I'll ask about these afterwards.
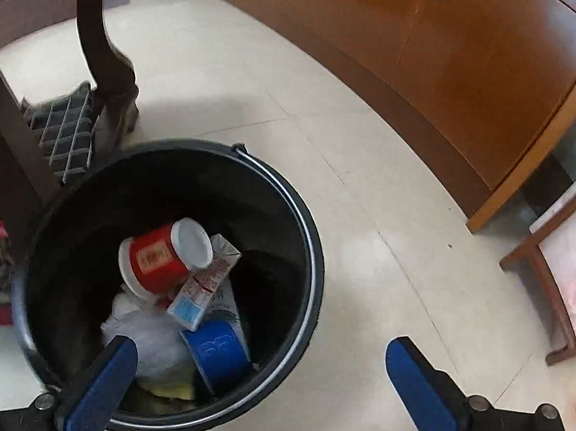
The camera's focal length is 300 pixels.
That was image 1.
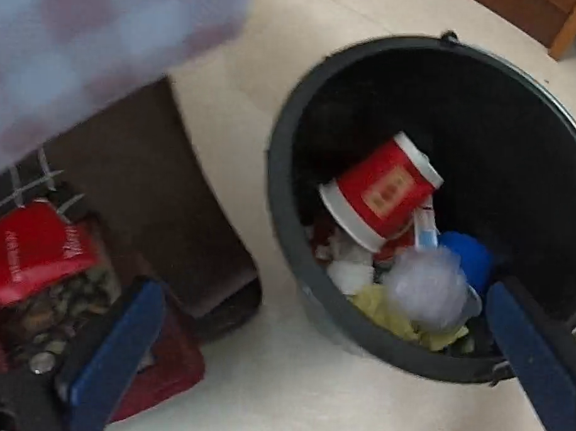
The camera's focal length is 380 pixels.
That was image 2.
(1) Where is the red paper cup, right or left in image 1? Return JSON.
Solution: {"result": "left"}
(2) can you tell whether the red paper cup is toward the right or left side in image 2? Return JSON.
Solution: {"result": "right"}
